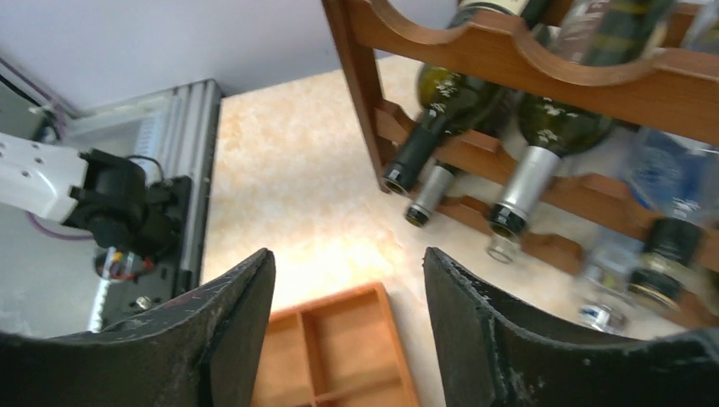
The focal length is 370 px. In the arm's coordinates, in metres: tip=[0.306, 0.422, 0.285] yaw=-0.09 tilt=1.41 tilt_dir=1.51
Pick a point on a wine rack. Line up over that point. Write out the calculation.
Wine rack: pixel (657, 92)
Going straight down, the gripper lands at: (394, 349)
Gap right in the image ≈ 0.151 m
Gap up in the image ≈ 0.079 m
Image right, in the arm's axes = (cos(yaw), sin(yaw)) = (cos(-0.09), sin(-0.09)) = (0.996, -0.090)
Image up, in the arm's axes = (-sin(yaw), cos(yaw)) = (0.090, 0.996)
Move = gap right * image right + gap up * image up = 0.151 * (0.996, -0.090) + 0.079 * (0.090, 0.996) = (0.158, 0.065) m
Target = tip + move = (0.306, 0.422) + (0.158, 0.065) = (0.464, 0.487) m
Distance to move = sqrt(0.158^2 + 0.065^2) = 0.171 m
Lined up already (within 0.02 m)? 0.171 >= 0.02, so no
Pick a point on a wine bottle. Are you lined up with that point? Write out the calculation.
Wine bottle: pixel (605, 37)
Going straight down, the gripper lands at: (394, 349)
Gap right in the image ≈ 0.183 m
Gap up in the image ≈ 0.190 m
Image right, in the arm's axes = (cos(yaw), sin(yaw)) = (cos(-0.09), sin(-0.09)) = (0.996, -0.090)
Image up, in the arm's axes = (-sin(yaw), cos(yaw)) = (0.090, 0.996)
Move = gap right * image right + gap up * image up = 0.183 * (0.996, -0.090) + 0.190 * (0.090, 0.996) = (0.199, 0.173) m
Target = tip + move = (0.306, 0.422) + (0.199, 0.173) = (0.505, 0.595) m
Distance to move = sqrt(0.199^2 + 0.173^2) = 0.264 m
Lined up (within 0.02 m)? 0.264 >= 0.02, so no
